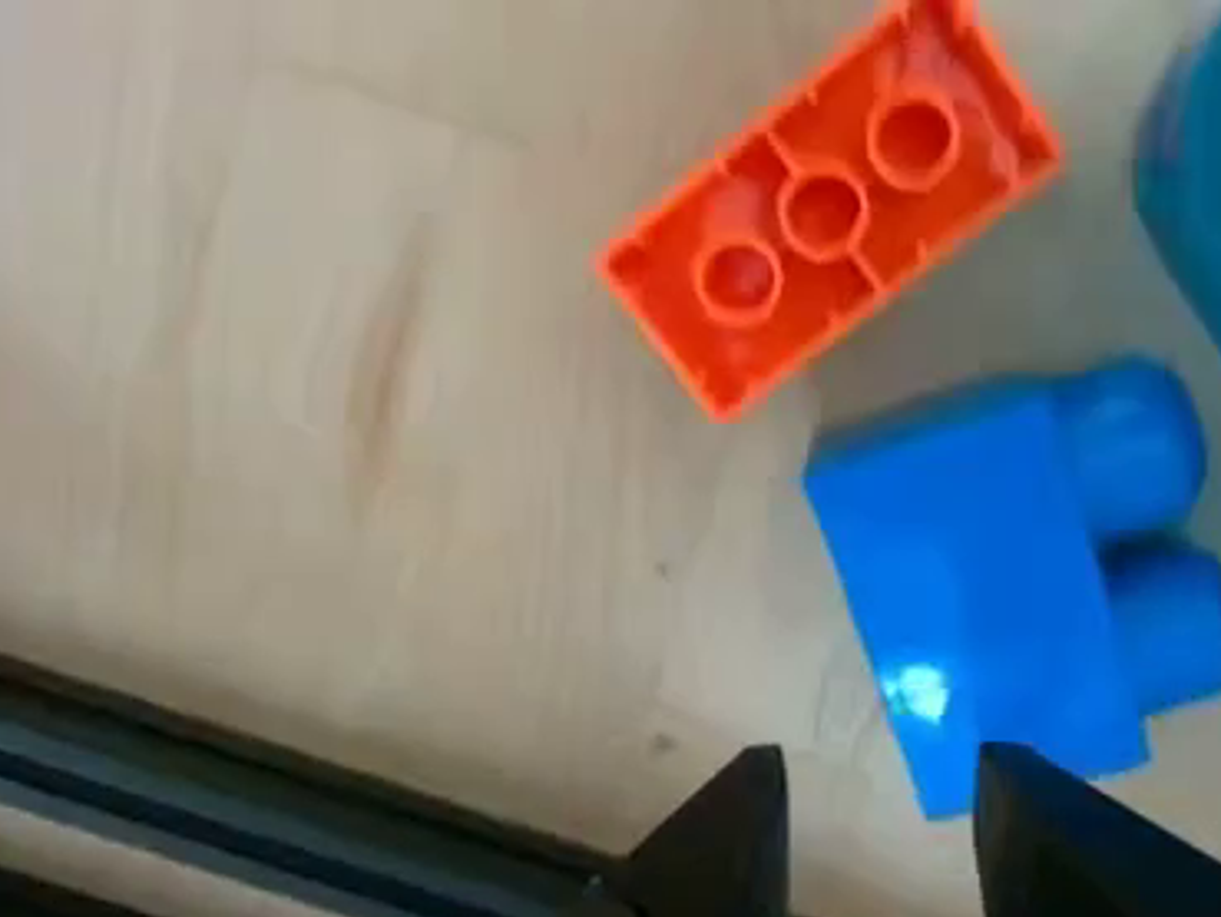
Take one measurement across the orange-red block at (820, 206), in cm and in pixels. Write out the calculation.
Actual size ≈ 6.3 cm
Endpoints: (649, 336), (1005, 66)
Size in the image = sqrt((1005 - 649)^2 + (336 - 66)^2) = 447 px
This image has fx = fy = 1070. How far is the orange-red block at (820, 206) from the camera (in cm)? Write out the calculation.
Distance from the camera = focal length * actual size / size in the image = 1070 * 6.3 / 447 = 15.1 cm
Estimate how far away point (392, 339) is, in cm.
19.1
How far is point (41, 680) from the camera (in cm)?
21.9
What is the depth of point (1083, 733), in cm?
17.5
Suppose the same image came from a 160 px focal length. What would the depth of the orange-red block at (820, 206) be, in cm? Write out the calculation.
Distance from the camera = focal length * actual size / size in the image = 160 * 6.3 / 447 = 2.3 cm
